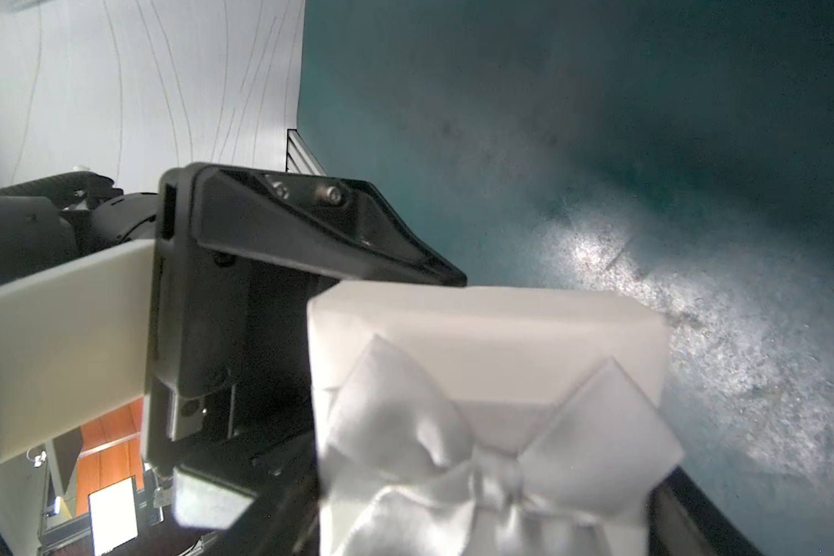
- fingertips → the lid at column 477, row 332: 40 millimetres.
